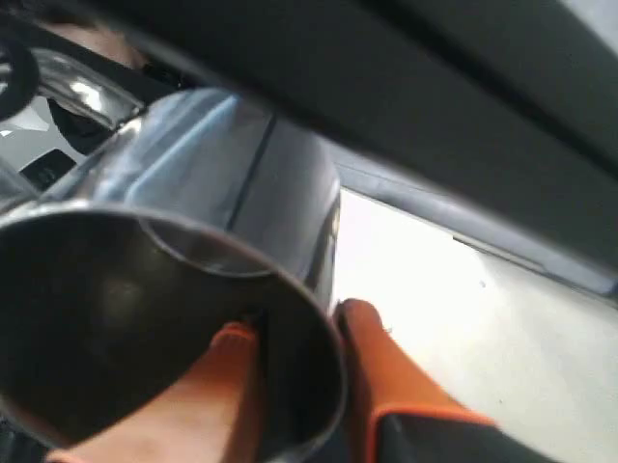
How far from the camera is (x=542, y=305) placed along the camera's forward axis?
0.964ft

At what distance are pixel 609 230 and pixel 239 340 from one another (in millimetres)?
65

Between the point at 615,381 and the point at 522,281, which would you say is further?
the point at 522,281

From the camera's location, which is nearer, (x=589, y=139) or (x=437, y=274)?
(x=589, y=139)

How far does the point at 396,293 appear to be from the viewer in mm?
414

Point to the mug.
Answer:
[240,183]

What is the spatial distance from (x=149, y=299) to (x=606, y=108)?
12.6 cm

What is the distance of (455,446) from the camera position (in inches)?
2.46

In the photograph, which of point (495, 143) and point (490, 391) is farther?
point (490, 391)

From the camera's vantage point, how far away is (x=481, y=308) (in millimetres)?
332

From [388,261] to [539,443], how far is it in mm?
198

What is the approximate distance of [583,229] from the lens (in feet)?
0.21

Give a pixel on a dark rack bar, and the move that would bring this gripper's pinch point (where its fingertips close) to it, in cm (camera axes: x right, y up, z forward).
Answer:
(435, 125), offset (1.4, 4.1, -7.1)

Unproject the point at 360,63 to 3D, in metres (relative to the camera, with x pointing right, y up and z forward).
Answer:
(0.005, 0.013, 0.043)

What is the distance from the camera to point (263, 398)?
107mm

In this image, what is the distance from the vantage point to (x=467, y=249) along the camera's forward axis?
36.1cm

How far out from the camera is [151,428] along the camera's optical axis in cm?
6.5

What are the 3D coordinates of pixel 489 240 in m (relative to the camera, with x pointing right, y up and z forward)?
(0.044, -0.007, 0.115)

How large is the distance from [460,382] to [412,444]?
291 millimetres
